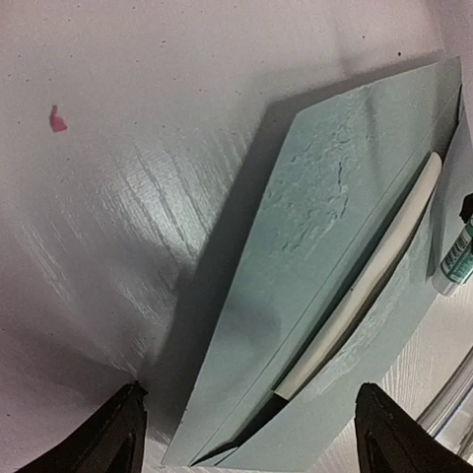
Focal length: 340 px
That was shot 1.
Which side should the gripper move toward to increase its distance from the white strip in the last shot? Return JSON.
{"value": "left"}
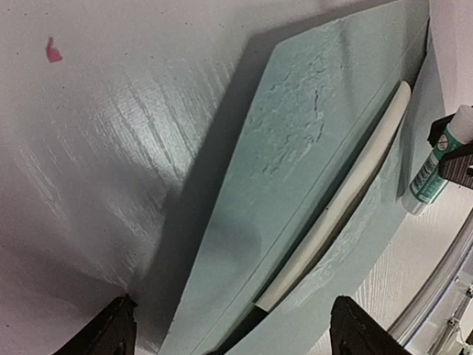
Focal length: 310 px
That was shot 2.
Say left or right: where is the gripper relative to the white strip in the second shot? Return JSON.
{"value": "left"}
